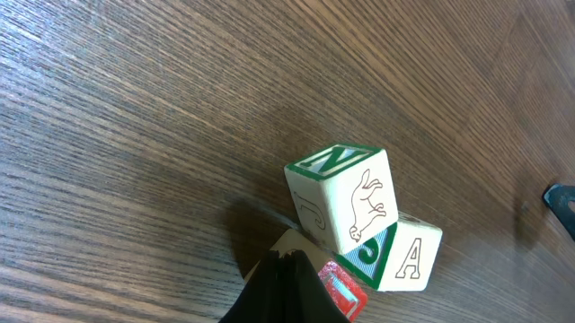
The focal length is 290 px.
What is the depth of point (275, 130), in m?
0.12
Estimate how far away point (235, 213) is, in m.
0.11
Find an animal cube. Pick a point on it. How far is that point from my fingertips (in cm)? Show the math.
Where the fingertips would meet: pixel (284, 265), depth ≈ 9.5 cm
Animal cube: pixel (340, 184), depth ≈ 9.7 cm
Forward = object depth − fingertip depth = 9.7 − 9.5 = 0.2 cm
Right of the fingertips ≈ 1.8 cm
Down from the fingertips ≈ -2.6 cm
Straight-line distance = √(forward² + right² + down²) = √(0.2² + 1.8² + (-2.6)²) = 3.2 cm
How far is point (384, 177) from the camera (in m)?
0.10
